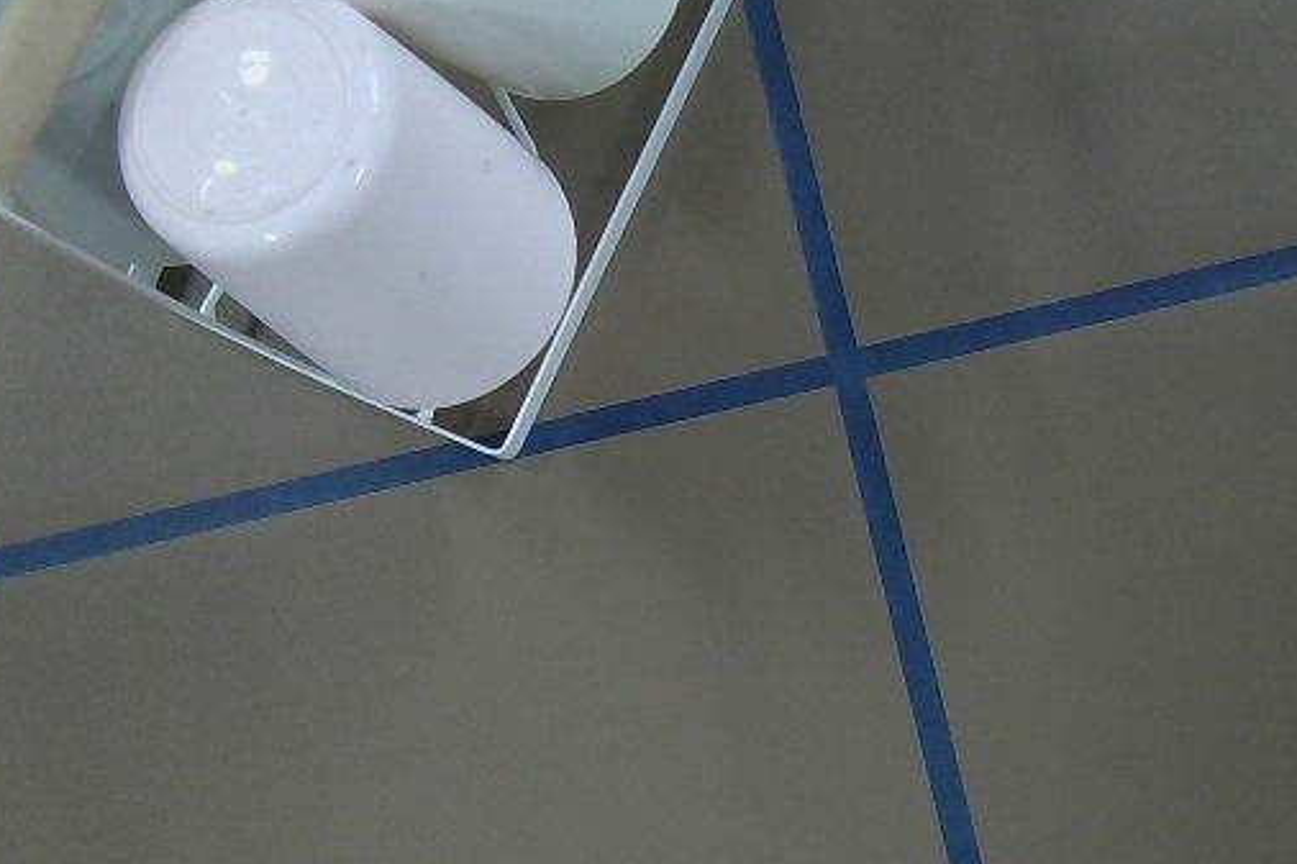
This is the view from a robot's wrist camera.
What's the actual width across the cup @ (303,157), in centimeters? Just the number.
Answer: 6.0
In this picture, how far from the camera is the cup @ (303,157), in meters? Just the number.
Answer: 0.219
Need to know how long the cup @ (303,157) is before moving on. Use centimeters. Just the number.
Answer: 9.9
